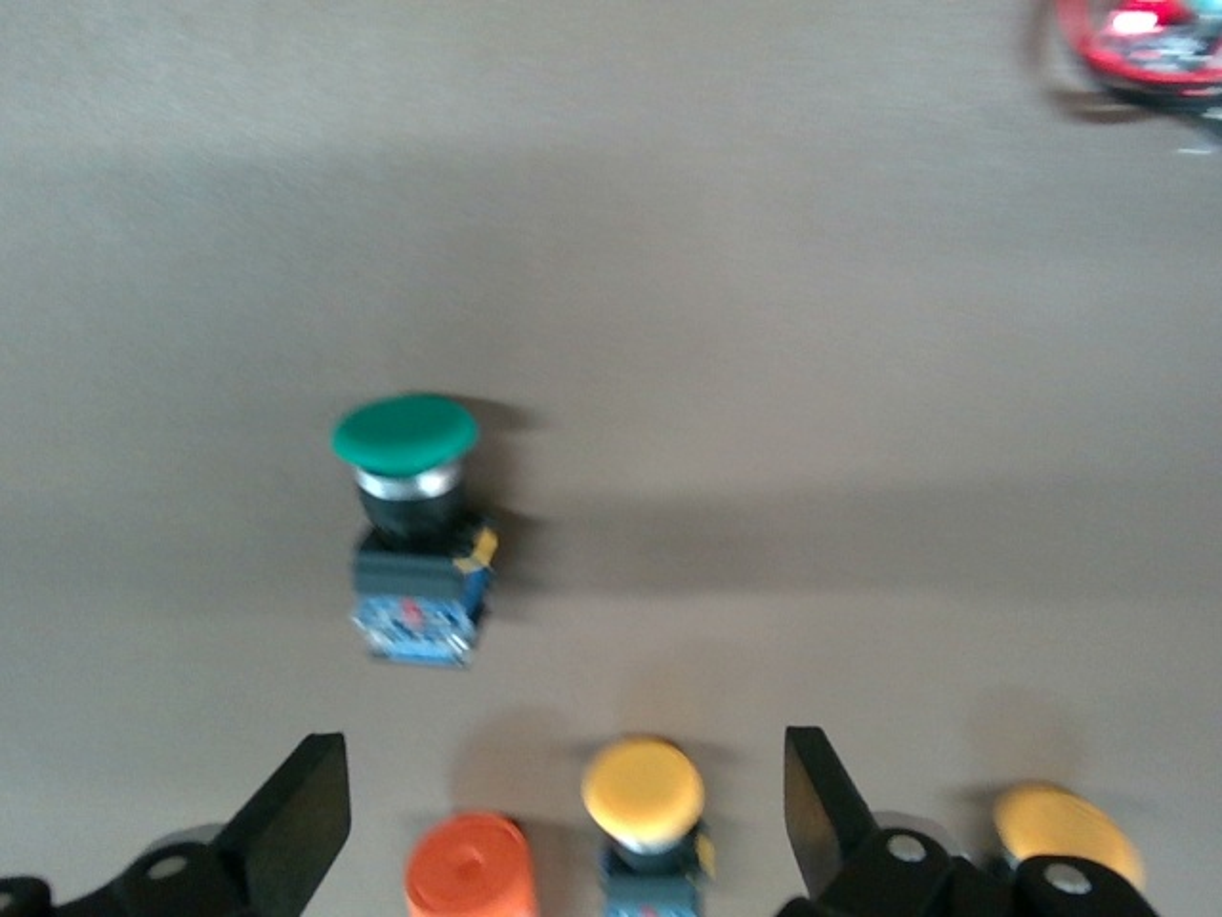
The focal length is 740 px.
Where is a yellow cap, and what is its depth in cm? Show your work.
Position in the image: (642, 791)
Edge pixels: (602, 751), (685, 833)
Size in the image = sqrt((685 - 602)^2 + (833 - 751)^2) = 117 px
Physical size ≈ 3.9 cm
Distance = focal length * physical size / size in the image = 740 * 3.9 / 117 = 24.7 cm
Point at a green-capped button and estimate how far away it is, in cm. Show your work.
Position in the image: (409, 434)
Edge pixels: (336, 453), (474, 418)
Size in the image = sqrt((474 - 336)^2 + (453 - 418)^2) = 142 px
Physical size ≈ 3.8 cm
Distance = focal length * physical size / size in the image = 740 * 3.8 / 142 = 19.8 cm
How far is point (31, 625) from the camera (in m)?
0.274
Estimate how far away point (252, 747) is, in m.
0.288
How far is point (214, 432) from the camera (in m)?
0.233
